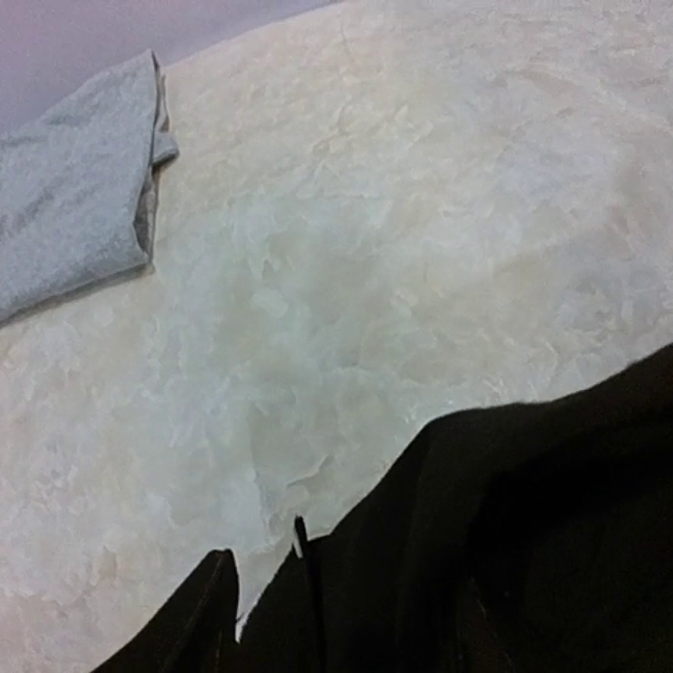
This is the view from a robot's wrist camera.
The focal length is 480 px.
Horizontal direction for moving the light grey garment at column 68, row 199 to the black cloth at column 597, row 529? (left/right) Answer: right
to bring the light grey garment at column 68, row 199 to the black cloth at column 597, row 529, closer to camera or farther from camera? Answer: closer
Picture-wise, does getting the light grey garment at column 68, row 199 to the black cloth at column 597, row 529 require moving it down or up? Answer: down
